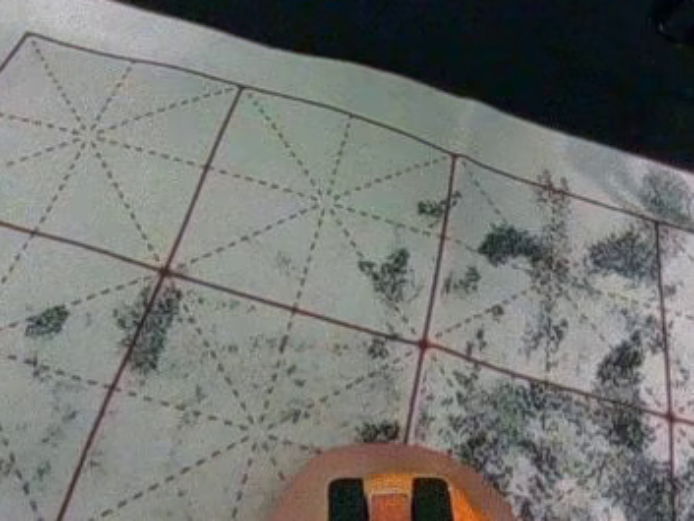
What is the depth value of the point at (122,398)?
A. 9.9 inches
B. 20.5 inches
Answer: A
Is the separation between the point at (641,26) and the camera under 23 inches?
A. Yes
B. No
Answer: A
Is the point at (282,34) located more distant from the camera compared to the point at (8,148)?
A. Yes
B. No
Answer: A
